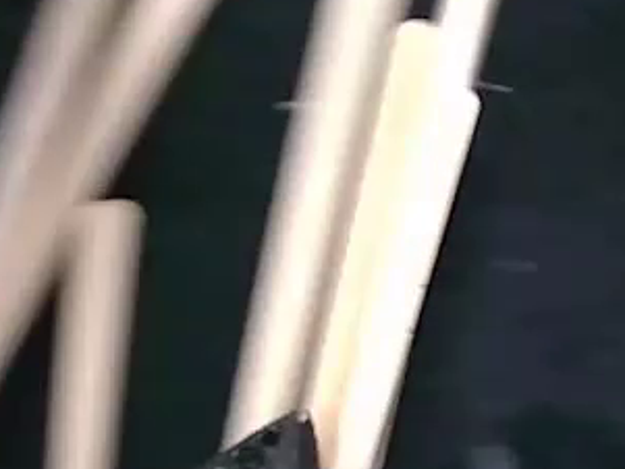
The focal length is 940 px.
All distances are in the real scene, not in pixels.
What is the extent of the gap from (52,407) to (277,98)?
0.173ft

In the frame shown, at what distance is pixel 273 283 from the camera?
0.129 m

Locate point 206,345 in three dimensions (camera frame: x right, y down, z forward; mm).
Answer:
(-15, 15, 130)

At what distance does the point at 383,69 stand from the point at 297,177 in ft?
0.060

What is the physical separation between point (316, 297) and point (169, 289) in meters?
0.020

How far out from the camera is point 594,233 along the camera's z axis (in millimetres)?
122

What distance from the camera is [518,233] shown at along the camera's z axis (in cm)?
12.3

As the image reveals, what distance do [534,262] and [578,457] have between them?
1.06 inches

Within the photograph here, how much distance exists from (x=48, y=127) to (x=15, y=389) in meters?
0.036

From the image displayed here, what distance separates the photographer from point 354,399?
0.125 m

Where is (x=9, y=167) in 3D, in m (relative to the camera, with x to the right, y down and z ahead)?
(-0.041, -0.009, 0.133)

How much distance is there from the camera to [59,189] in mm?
132

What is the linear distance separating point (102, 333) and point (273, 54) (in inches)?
1.74

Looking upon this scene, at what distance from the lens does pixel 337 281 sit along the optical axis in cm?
12.8

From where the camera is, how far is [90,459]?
13.1cm

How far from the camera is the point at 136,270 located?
5.20 inches

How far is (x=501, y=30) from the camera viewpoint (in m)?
0.124

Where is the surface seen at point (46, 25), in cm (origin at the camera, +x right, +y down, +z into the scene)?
(-3.5, -2.8, 13.4)
